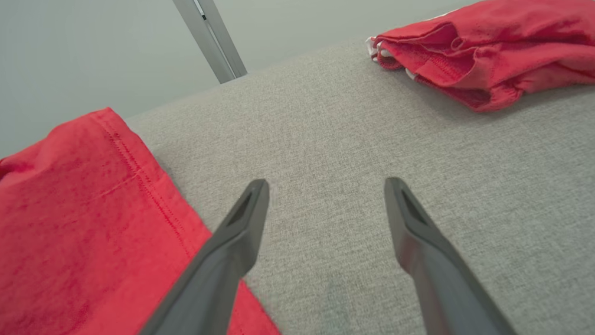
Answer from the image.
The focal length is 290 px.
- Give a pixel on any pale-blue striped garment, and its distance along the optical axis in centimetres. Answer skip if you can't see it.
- skip
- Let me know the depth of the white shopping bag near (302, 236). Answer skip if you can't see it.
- skip
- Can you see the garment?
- yes
